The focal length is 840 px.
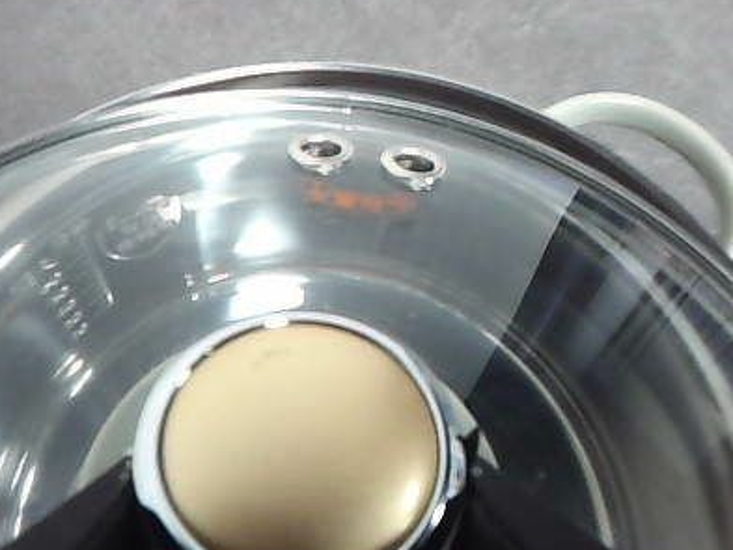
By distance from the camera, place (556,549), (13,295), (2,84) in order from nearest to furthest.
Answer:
(556,549), (13,295), (2,84)

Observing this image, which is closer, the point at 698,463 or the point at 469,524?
the point at 469,524

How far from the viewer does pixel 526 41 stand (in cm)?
43.5

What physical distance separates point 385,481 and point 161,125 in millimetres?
104

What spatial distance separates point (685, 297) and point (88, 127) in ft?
0.422

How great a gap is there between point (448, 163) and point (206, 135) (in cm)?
5.2

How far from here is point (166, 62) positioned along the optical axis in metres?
0.412

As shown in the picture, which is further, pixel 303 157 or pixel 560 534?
pixel 303 157

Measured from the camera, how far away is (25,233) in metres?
0.171

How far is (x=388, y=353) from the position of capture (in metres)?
0.115

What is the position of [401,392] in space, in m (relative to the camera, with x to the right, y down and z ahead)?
(0.005, 0.015, 0.111)

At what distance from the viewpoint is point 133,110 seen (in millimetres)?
179

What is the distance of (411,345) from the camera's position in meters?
0.189

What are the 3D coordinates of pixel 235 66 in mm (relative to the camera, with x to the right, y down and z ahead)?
(-64, -102, 415)

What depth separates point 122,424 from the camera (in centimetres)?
14.1

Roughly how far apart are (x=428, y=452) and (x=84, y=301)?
0.100 m

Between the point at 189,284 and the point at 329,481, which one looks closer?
the point at 329,481

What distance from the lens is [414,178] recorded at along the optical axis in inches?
7.28

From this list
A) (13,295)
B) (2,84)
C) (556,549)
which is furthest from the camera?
(2,84)

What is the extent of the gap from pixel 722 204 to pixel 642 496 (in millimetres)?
113

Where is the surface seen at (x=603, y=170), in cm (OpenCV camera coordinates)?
(5.0, -2.2, 18.6)

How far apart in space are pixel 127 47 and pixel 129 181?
0.264 meters

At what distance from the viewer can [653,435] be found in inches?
7.20
